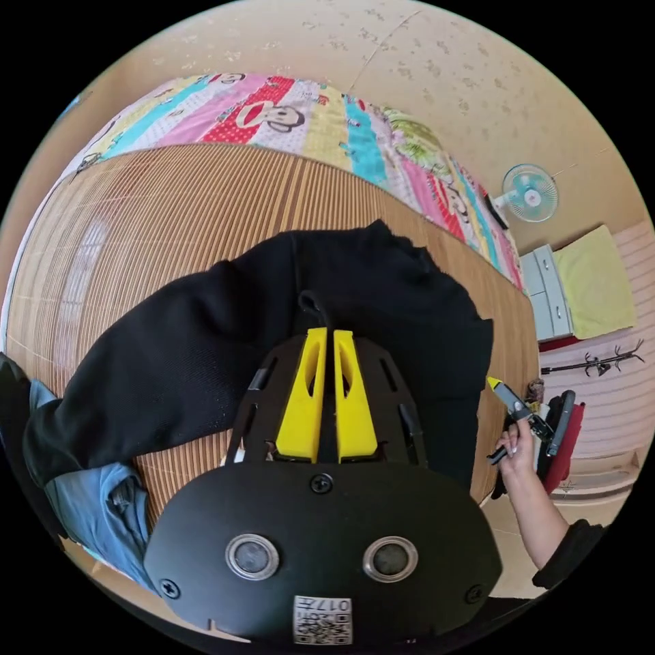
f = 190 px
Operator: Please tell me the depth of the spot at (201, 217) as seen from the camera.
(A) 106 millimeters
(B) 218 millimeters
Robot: (B)
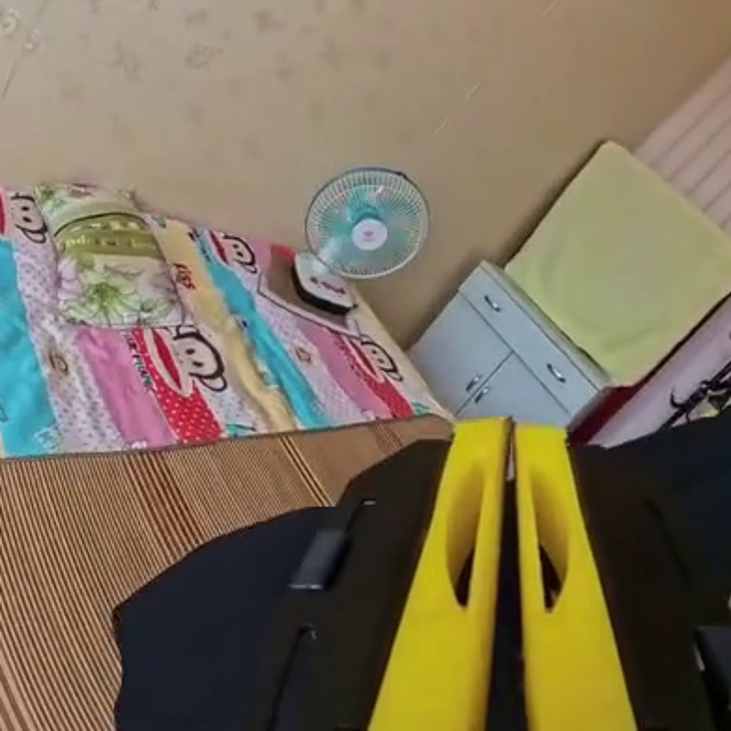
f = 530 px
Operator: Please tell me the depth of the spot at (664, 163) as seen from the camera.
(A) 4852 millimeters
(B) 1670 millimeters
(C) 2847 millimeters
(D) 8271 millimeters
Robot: (C)
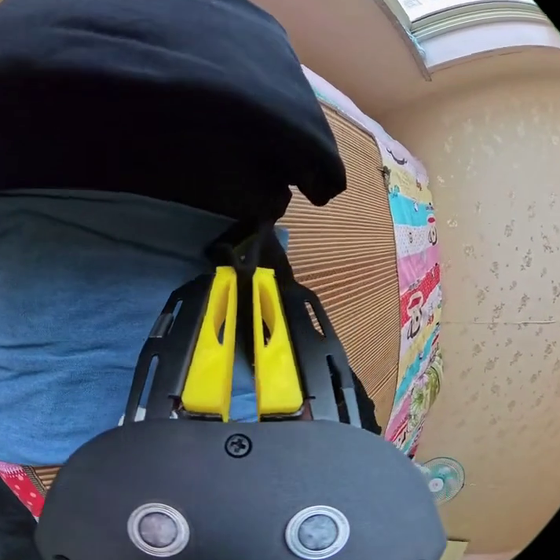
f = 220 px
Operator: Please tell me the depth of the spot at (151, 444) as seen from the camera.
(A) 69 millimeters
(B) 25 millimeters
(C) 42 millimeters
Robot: (C)
